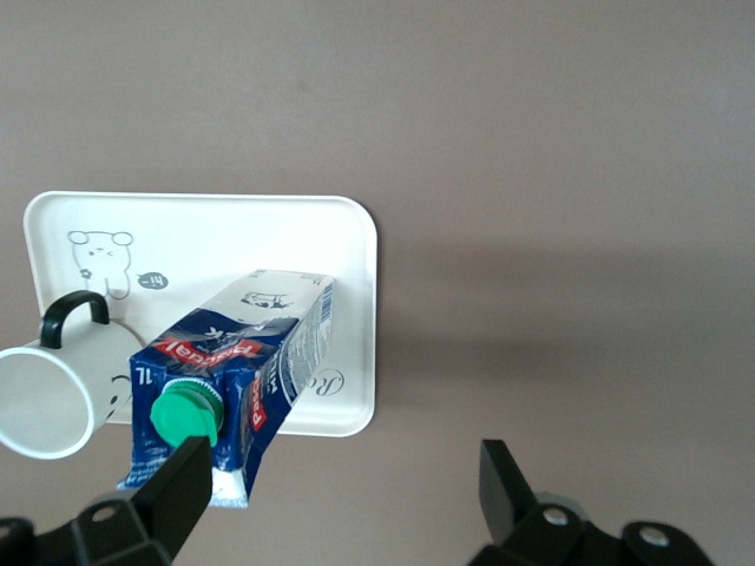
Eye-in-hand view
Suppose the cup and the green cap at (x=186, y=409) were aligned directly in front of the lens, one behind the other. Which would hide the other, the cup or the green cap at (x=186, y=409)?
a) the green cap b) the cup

a

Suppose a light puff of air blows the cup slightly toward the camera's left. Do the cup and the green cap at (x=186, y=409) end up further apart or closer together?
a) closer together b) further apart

b

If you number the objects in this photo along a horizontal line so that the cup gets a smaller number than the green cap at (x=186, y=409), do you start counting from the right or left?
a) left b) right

a

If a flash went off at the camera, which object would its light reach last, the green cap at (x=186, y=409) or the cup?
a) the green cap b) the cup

b

